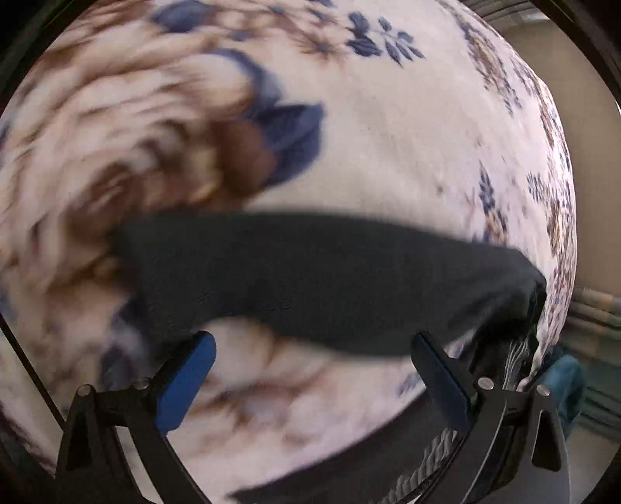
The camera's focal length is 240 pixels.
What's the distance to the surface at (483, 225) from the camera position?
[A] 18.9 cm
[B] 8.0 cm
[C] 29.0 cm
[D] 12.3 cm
[A]
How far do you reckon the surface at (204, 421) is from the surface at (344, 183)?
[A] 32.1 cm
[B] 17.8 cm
[B]
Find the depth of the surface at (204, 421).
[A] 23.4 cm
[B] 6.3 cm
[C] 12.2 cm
[C]
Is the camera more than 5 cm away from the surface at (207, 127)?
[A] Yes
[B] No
[A]
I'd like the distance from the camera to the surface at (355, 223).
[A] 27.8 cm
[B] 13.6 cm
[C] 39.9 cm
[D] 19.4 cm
[B]
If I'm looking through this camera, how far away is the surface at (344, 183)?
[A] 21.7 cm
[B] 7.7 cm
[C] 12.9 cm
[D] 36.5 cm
[C]
